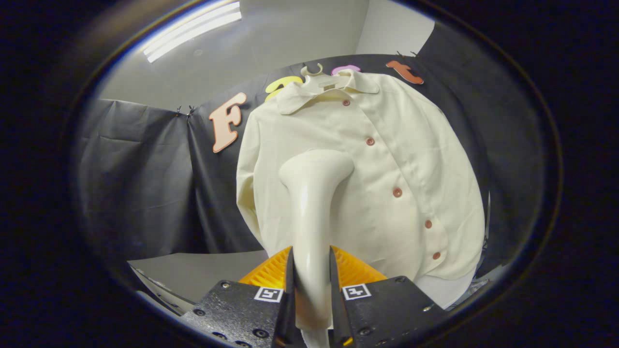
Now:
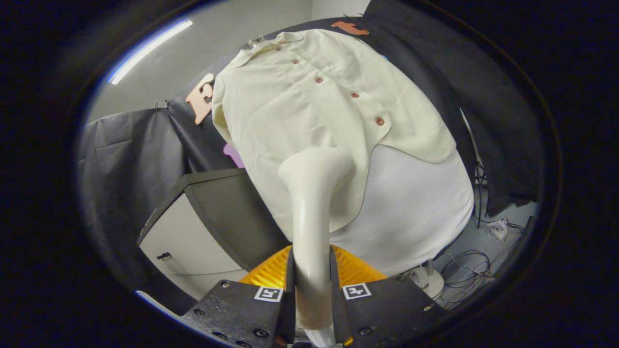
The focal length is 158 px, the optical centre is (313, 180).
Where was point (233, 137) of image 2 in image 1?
[262, 233]
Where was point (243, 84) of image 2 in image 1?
[288, 152]
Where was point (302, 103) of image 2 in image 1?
[368, 220]
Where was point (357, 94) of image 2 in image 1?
[429, 218]
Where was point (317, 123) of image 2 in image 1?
[378, 251]
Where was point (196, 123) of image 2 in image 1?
[214, 150]
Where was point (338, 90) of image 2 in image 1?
[414, 211]
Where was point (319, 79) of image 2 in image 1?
[396, 186]
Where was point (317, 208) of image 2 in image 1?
moved
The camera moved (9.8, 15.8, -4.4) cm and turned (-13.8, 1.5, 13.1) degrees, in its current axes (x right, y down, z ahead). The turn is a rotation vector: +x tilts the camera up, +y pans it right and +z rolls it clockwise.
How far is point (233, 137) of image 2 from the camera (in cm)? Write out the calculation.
In image 1: (262, 233)
Lens distortion: too large to triangulate
Depth ≈ 28.8 cm
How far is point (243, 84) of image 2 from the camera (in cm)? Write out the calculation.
In image 1: (288, 152)
Lens distortion: too large to triangulate
Depth ≈ 27.9 cm
